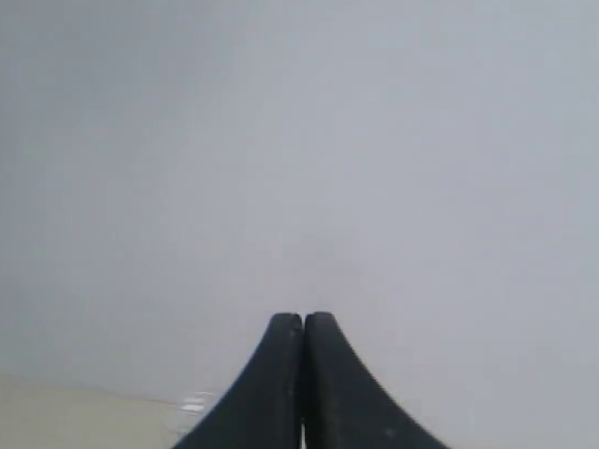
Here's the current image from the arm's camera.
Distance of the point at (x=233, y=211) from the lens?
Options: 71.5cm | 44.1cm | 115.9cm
71.5cm
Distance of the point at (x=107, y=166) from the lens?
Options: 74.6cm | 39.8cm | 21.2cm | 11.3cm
74.6cm
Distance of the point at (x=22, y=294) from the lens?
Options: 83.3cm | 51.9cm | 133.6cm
83.3cm
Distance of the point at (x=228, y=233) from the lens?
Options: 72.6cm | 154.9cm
72.6cm
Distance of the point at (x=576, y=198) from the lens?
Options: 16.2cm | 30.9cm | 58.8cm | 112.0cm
58.8cm
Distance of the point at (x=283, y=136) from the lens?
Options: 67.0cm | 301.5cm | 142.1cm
67.0cm
